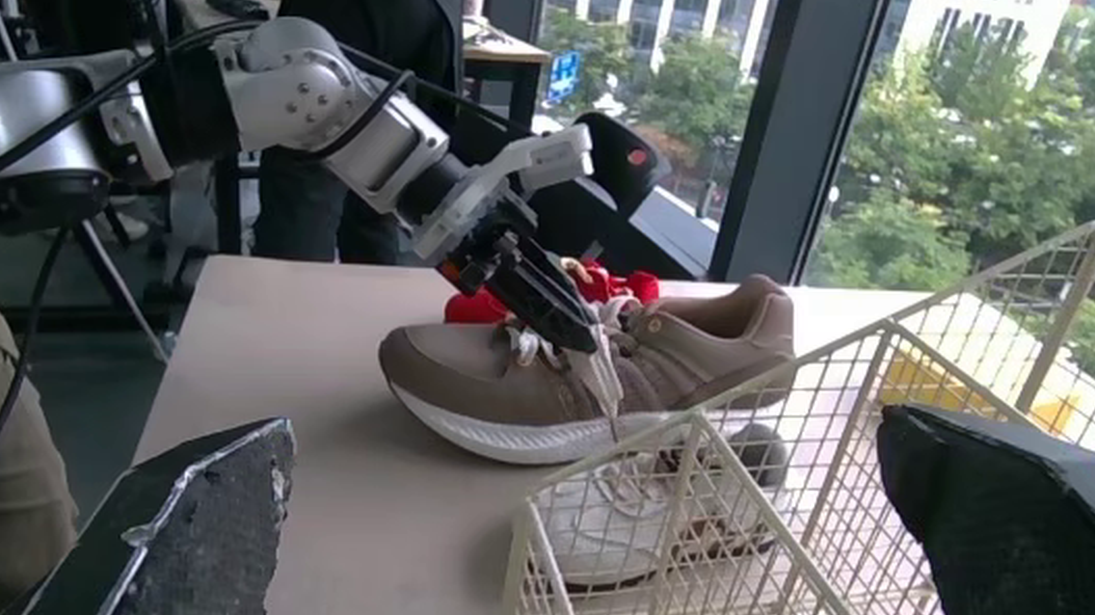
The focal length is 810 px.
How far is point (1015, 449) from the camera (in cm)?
7.7
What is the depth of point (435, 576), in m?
0.401
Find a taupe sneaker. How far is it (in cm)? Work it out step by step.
Pixel: (491, 389)
Endpoints: (406, 406), (792, 350)
Span in pixels = √((792 - 406)² + (406 - 350)²) = 390 px
True span ≈ 23.2 cm
Distance = focal length · true span / span in pixels = 810 · 23.2 / 390 = 48.2 cm
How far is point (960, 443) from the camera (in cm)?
8.6
